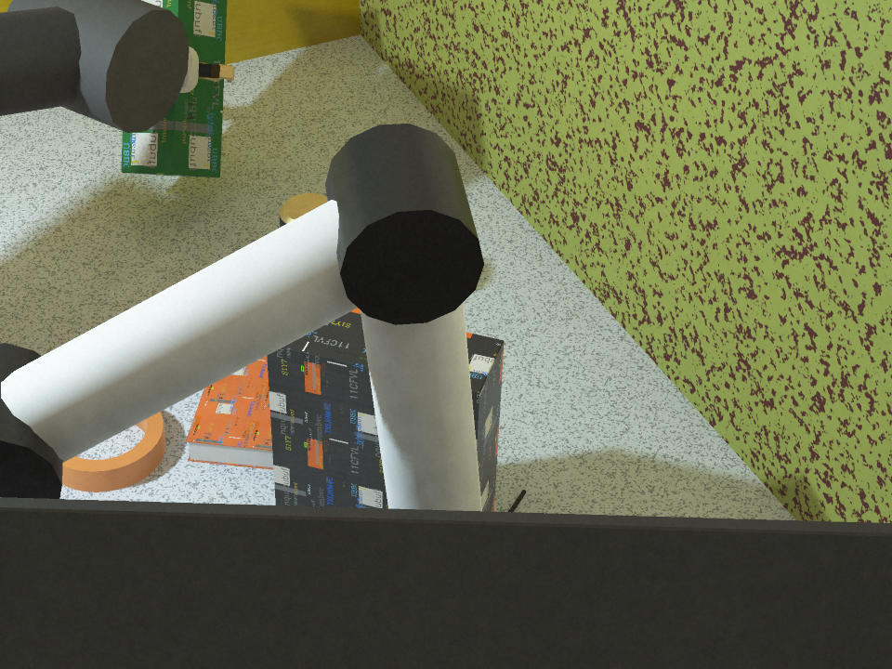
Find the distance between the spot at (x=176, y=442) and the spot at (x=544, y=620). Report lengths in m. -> Measured point to point, the spot at (x=176, y=442) and the spot at (x=544, y=620) are 0.74 m apart.
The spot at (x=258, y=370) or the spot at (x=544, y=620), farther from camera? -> Of the spot at (x=258, y=370) and the spot at (x=544, y=620), the camera is farther from the spot at (x=258, y=370).
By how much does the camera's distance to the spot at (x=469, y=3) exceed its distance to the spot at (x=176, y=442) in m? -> From the camera, the spot at (x=469, y=3) is more distant than the spot at (x=176, y=442) by 0.25 m.
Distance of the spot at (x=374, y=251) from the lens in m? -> The camera is separated from the spot at (x=374, y=251) by 0.88 m.
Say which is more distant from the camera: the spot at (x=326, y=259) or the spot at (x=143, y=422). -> Of the spot at (x=326, y=259) and the spot at (x=143, y=422), the more distant from the viewpoint is the spot at (x=143, y=422).
